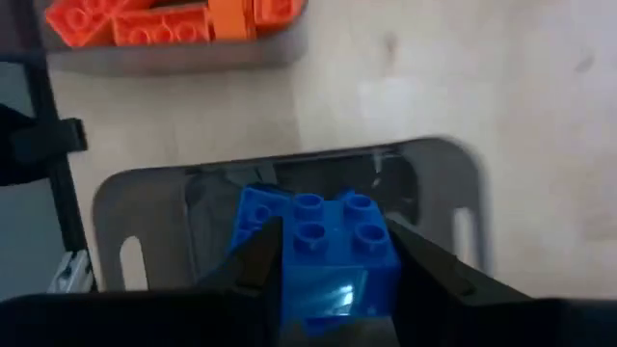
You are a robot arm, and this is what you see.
If you trim the photo inward from its left edge, which gets cut off first, the orange block located at (172, 24) or the blue block located at (341, 263)?
the orange block
Suppose the image were accidentally flipped horizontally. Would the blue block located at (341, 263) then show up to the right or left of the orange block located at (172, 24)?
left
If pixel size alone were used to judge real size, would that method underestimate or overestimate the blue block located at (341, 263) relative to the orange block located at (172, 24)?
overestimate
Using screen coordinates where y increases downward, is the dy needed to move a cursor from the orange block located at (172, 24) to the blue block located at (341, 263) positive or negative?
positive
